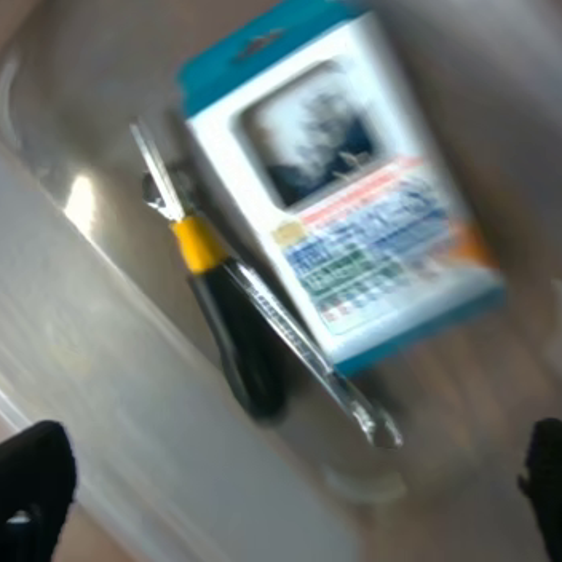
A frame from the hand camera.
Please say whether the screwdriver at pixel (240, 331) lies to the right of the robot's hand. No
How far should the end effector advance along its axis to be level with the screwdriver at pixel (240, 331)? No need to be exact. 0.13 m
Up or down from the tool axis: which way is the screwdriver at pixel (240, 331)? Down
